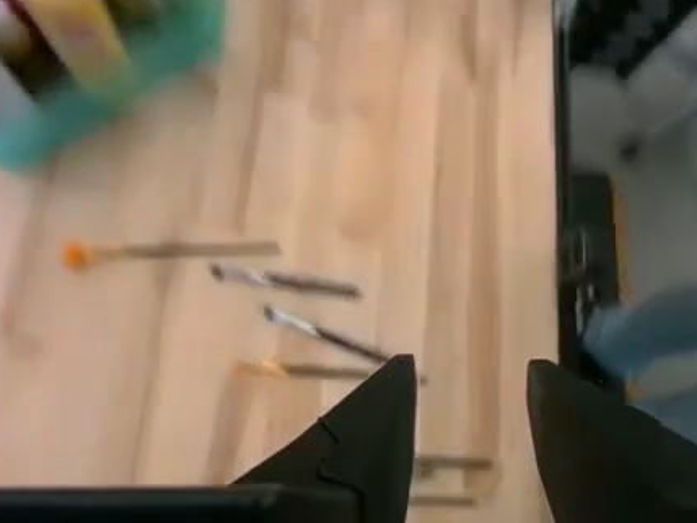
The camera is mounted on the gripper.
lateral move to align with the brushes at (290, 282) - left 0.135 meters
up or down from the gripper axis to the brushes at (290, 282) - down
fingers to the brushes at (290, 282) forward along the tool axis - 0.362 meters
